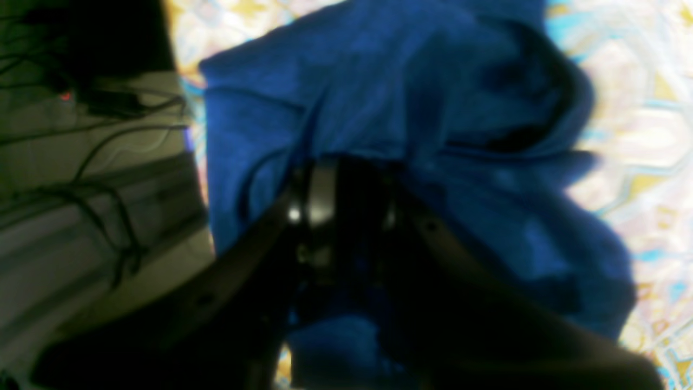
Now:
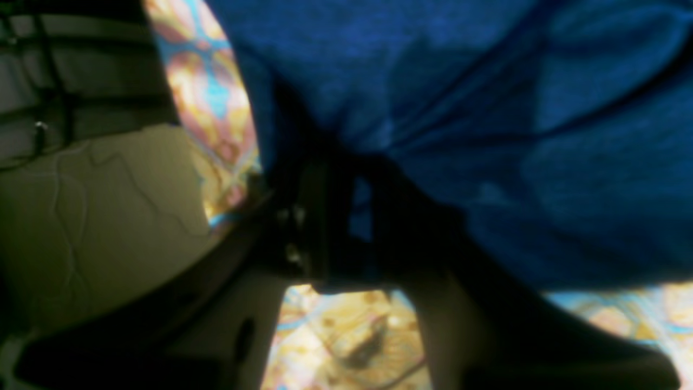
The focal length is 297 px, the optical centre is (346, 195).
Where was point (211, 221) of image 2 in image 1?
hidden
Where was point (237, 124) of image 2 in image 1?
hidden
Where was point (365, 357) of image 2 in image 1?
out of view
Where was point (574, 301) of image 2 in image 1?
out of view
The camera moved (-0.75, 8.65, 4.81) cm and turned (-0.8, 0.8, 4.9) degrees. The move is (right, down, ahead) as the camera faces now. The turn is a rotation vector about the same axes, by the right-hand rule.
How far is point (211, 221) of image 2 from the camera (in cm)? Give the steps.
In image 1: hidden, so can't triangulate
Depth by eye ≈ 17.4 cm
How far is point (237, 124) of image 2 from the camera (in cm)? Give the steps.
In image 1: hidden, so can't triangulate
Depth by eye ≈ 15.1 cm
